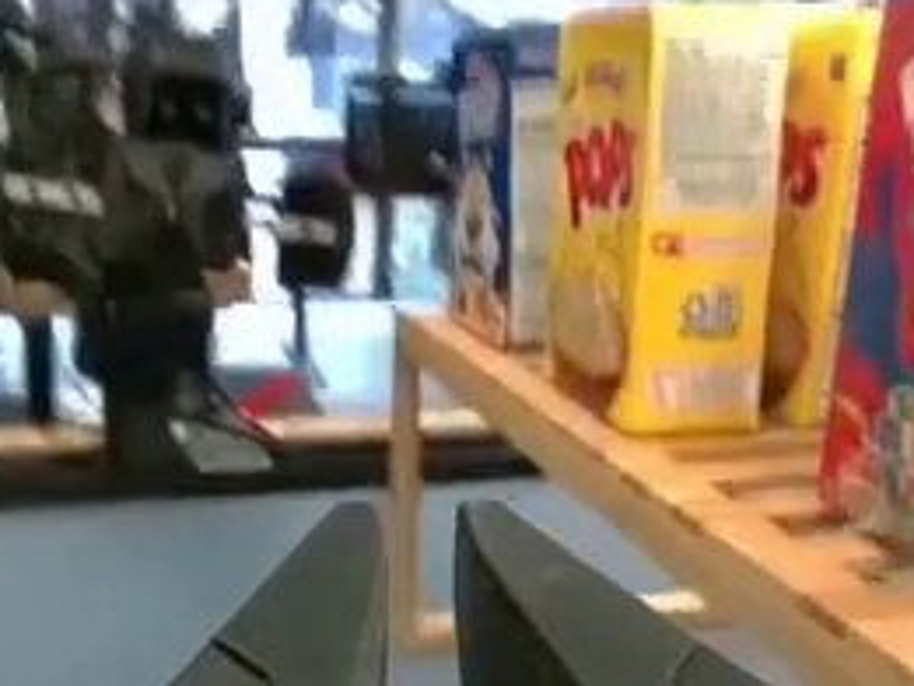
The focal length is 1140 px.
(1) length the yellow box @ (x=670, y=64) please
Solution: 11.9 centimetres
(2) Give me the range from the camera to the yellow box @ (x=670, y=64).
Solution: 30.5 centimetres
